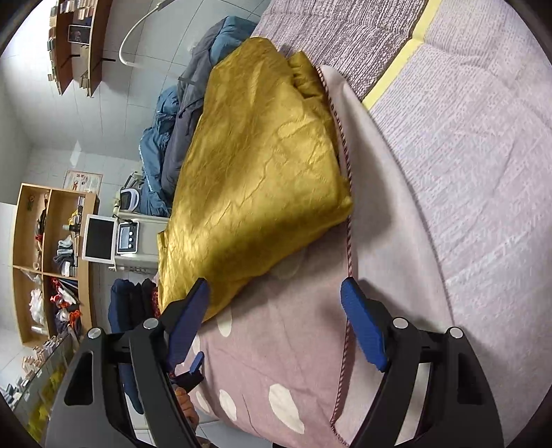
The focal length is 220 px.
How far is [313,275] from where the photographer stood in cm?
15.6

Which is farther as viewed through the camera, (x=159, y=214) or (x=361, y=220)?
(x=159, y=214)

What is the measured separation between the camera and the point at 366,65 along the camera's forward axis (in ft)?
0.36

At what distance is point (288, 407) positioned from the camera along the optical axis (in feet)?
0.54

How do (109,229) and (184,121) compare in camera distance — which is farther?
(109,229)

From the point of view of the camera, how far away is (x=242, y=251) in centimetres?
14.0

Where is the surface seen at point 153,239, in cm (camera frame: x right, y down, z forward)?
(-87.7, 11.3, 135.4)

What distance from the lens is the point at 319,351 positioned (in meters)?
0.14

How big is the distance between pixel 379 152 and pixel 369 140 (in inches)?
0.42

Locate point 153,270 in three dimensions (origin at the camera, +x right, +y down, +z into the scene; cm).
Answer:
(-95.4, 36.6, 143.5)

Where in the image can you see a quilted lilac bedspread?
(484, 154)

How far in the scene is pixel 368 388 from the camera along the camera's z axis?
0.09 metres

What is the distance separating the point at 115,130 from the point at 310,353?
2574 millimetres

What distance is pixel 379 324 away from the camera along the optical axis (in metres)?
0.07

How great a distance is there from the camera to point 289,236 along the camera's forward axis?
11.9 centimetres

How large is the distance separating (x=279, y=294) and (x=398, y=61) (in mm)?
210

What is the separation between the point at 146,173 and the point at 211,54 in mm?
1243

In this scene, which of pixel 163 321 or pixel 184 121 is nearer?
pixel 163 321
